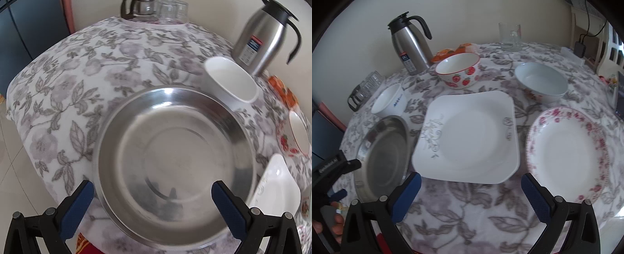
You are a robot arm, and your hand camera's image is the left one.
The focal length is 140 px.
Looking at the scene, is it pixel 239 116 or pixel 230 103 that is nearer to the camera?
pixel 230 103

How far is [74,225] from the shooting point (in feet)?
0.195

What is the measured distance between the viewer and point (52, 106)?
217 millimetres

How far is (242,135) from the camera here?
0.196 m

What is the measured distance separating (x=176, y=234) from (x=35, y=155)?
0.847 feet

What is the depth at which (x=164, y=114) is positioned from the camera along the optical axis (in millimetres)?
230

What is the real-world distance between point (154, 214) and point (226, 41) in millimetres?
597

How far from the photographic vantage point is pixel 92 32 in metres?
0.358

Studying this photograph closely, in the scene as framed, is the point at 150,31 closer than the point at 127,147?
No

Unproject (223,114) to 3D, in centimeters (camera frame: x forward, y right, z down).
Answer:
(21.5, 11.4, -2.3)

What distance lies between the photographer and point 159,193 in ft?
0.570

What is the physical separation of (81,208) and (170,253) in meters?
0.149

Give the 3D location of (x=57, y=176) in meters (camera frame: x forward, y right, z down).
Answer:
(0.163, -0.152, 0.072)

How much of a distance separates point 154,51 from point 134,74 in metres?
0.096

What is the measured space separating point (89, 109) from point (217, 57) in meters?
0.259

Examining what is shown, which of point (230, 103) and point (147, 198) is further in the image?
point (230, 103)

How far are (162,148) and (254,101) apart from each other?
267mm

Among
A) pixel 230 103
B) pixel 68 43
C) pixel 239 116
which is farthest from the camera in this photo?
pixel 68 43

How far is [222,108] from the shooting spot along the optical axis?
213mm

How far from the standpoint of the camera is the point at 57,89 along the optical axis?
0.781 feet

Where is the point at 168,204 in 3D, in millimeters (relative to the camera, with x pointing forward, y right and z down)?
(167, 18, 104)

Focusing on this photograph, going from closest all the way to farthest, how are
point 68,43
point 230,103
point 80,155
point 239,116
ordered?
point 80,155 → point 230,103 → point 239,116 → point 68,43

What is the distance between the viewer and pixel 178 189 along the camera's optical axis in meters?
0.178
